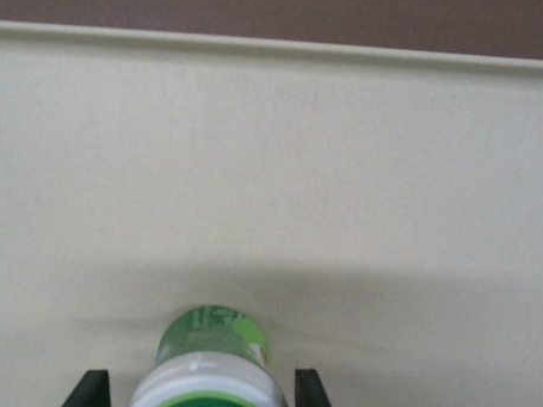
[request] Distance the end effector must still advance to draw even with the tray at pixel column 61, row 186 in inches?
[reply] 2.4 inches
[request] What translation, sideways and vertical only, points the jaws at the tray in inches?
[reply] Left: 2.7 inches, up: 2.5 inches
